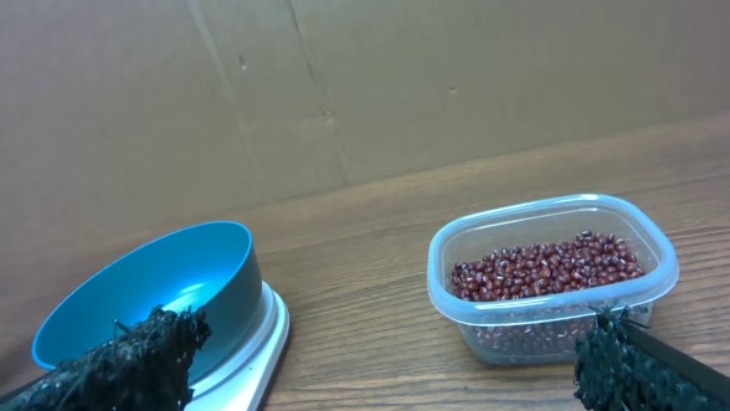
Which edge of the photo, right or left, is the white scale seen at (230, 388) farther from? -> right
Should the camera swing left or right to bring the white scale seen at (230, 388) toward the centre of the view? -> left
